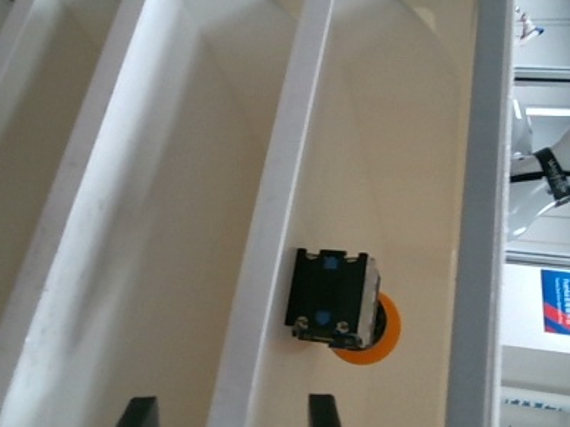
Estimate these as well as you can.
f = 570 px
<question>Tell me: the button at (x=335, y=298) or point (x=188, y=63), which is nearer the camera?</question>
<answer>button at (x=335, y=298)</answer>
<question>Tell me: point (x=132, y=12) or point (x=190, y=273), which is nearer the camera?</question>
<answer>point (x=132, y=12)</answer>
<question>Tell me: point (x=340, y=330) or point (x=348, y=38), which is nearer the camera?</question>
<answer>point (x=340, y=330)</answer>
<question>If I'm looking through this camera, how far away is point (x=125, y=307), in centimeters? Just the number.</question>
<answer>21.9</answer>
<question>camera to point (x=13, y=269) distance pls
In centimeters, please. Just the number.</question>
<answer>24.7</answer>
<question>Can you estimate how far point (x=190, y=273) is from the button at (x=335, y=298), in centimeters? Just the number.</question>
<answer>8.3</answer>
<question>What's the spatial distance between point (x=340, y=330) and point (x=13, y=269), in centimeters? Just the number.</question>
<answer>14.6</answer>
